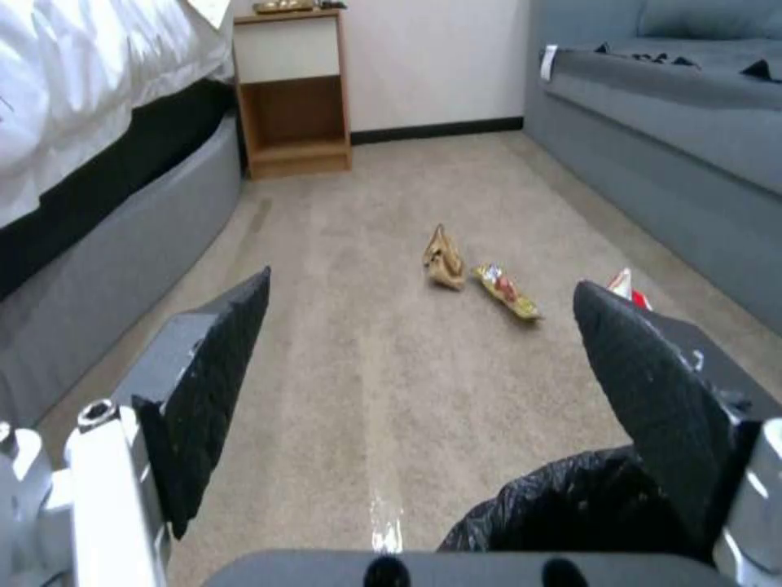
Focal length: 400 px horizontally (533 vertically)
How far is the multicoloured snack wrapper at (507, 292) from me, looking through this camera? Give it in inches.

About 33.9 inches

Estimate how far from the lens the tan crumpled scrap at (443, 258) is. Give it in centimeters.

About 93.7 centimeters

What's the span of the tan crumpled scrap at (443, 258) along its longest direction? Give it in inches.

About 5.2 inches

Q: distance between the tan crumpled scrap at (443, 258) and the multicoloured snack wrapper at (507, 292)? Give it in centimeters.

About 16.1 centimeters

